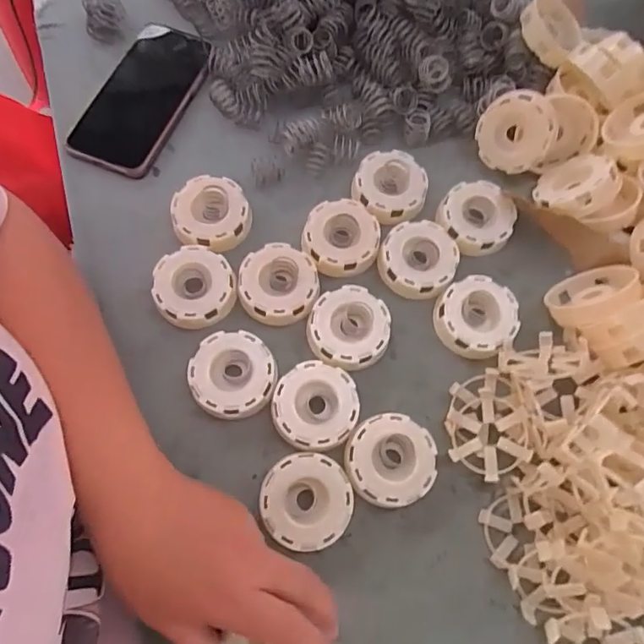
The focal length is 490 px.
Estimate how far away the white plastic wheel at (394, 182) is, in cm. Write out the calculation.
Edges: (351, 187), (428, 187)
True size: about 7.0 cm
Size in the image = 428 - 351 = 77 px
Depth = focal length * true size / size in the image = 490 * 7.0 / 77 = 44.5 cm
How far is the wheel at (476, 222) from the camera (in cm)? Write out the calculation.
Edges: (435, 218), (517, 218)
True size: about 7.3 cm
Size in the image = 517 - 435 = 82 px
Depth = focal length * true size / size in the image = 490 * 7.3 / 82 = 43.6 cm
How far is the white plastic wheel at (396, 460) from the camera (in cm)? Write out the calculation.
Edges: (390, 412), (390, 508)
True size: about 7.2 cm
Size in the image = 508 - 412 = 96 px
Depth = focal length * true size / size in the image = 490 * 7.2 / 96 = 36.8 cm
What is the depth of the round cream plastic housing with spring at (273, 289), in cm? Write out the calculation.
Edges: (278, 242), (278, 326)
True size: about 7.0 cm
Size in the image = 326 - 242 = 84 px
Depth = focal length * true size / size in the image = 490 * 7.0 / 84 = 40.8 cm
